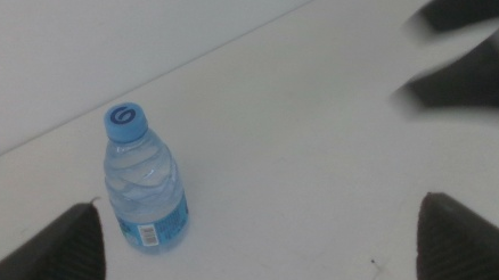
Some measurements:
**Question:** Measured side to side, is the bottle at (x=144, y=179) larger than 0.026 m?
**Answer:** yes

